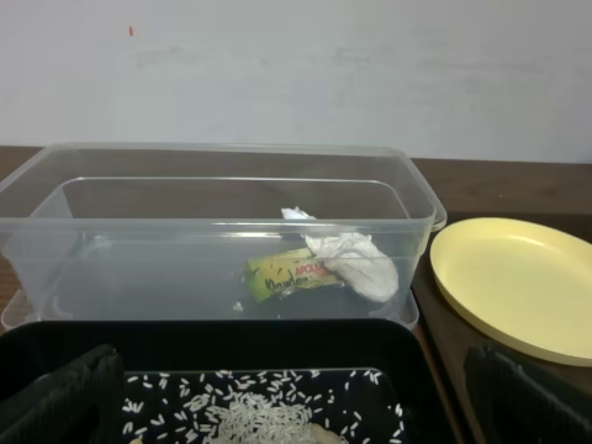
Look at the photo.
(1) Find the distance between the surface at (x=28, y=264) and the surface at (x=53, y=230). Reply in plain English.
Solution: The surface at (x=28, y=264) and the surface at (x=53, y=230) are 0.044 meters apart.
(2) whats closer to the camera the surface at (x=226, y=417) or the surface at (x=417, y=154)
Reply in plain English.
Solution: From the camera's viewpoint, the closer of the surface at (x=226, y=417) and the surface at (x=417, y=154) is the surface at (x=226, y=417).
(3) Estimate the camera's range to the surface at (x=53, y=230). Reply in plain English.
Solution: The depth of the surface at (x=53, y=230) is 0.248 meters.
(4) Check which of the surface at (x=132, y=230) and the surface at (x=12, y=159) is farther from the camera. Reply in plain English.
Solution: Measured from the camera, the farther of the surface at (x=132, y=230) and the surface at (x=12, y=159) is the surface at (x=12, y=159).
(5) What's the distance to the surface at (x=328, y=304) from the camera position? Reply in plain English.
Solution: The surface at (x=328, y=304) lies at roughly 0.306 meters from the camera.
